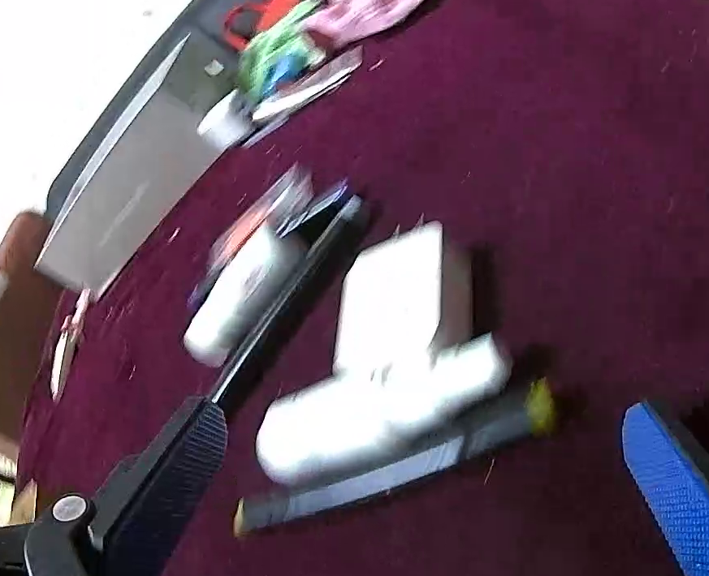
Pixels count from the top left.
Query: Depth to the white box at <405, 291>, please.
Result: Looks like 0.176 m.
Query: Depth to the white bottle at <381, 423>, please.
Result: Looks like 0.158 m.
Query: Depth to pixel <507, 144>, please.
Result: Looks like 0.207 m.
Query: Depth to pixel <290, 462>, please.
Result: Looks like 0.179 m.
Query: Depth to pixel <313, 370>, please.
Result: Looks like 0.228 m.
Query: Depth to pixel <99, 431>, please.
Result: Looks like 0.395 m.
